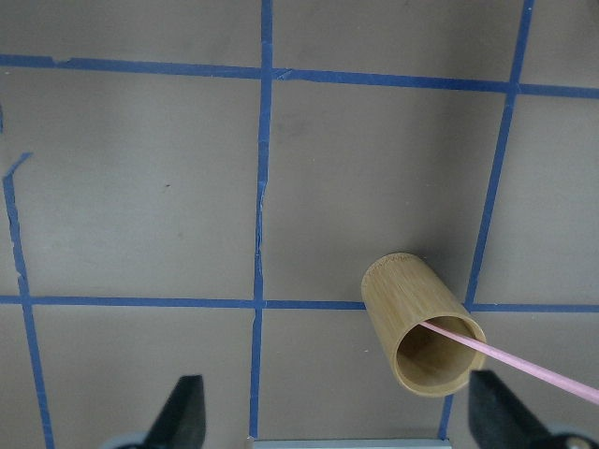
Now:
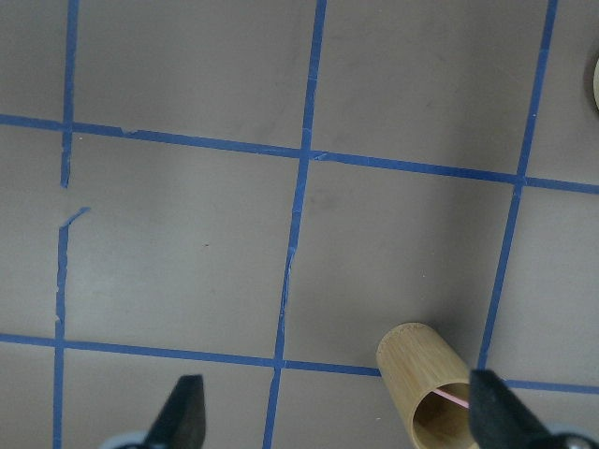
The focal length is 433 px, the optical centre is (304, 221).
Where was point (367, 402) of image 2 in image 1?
[354, 336]
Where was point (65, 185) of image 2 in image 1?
[0, 129]
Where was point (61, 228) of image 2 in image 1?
[4, 178]
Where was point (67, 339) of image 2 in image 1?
[33, 295]
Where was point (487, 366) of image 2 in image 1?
[477, 293]
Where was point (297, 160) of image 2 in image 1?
[258, 81]
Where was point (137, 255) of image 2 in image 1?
[92, 202]
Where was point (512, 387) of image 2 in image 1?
[504, 311]
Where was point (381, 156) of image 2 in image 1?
[354, 70]
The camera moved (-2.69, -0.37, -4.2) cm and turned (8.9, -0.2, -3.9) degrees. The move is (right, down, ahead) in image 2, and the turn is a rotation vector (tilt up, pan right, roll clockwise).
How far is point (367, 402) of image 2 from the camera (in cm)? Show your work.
In image 1: (354, 336)
Lens distortion: small
Without the rotation = (354, 336) rotated by (-8.9, 0.2, 3.9) degrees = (348, 415)
Shift in x = 348 - 367 = -19 px
Pixels from centre = 348 - 304 = 44 px
Depth = (focal length * move right - pixels from centre * move ahead) / shift = (433 * (-2.69) - 44 * (-4.2)) / (-19) = (-1164.77 - (-184.8)) / (-19) = -979.97 / (-19) = 51.6 cm
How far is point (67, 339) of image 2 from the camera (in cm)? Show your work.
In image 1: (33, 295)
Lens distortion: small
Without the rotation = (33, 295) rotated by (-8.9, 0.2, 3.9) degrees = (18, 347)
Shift in x = 18 - 67 = -49 px
Pixels from centre = 18 - 304 = -286 px
Depth = (focal length * move right - pixels from centre * move ahead) / shift = (433 * (-2.69) - (-286) * (-4.2)) / (-49) = (-1164.77 - 1201.2) / (-49) = -2365.97 / (-49) = 48.3 cm
